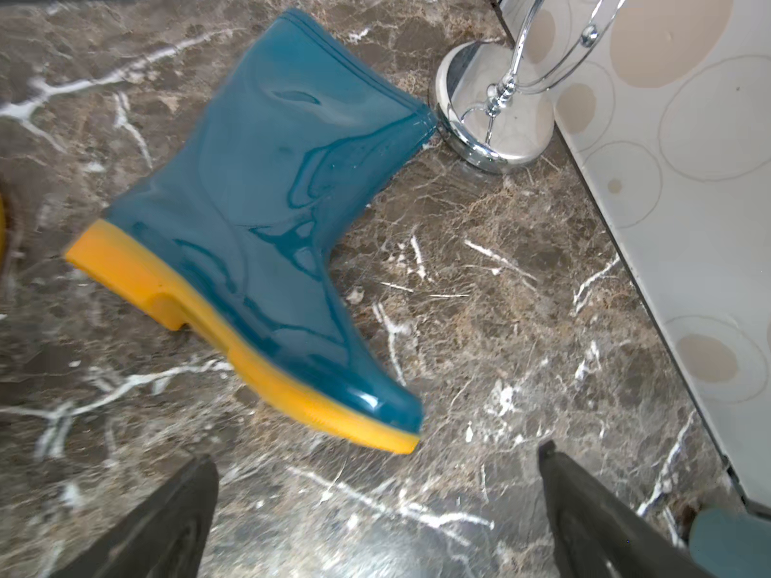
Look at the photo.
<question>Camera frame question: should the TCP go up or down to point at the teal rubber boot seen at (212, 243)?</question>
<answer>up</answer>
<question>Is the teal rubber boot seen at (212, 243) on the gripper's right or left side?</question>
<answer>left</answer>
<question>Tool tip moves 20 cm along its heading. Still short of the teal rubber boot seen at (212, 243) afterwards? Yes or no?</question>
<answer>no</answer>
